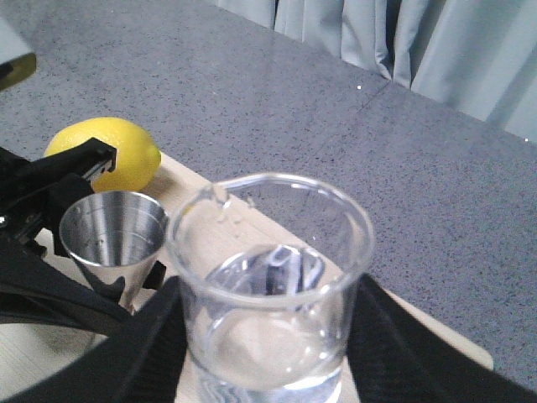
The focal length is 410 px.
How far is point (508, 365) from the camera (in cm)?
30.5
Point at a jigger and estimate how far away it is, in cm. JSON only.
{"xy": [112, 231], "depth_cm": 20.3}
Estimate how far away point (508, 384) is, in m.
0.066
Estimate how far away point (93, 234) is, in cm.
19.8
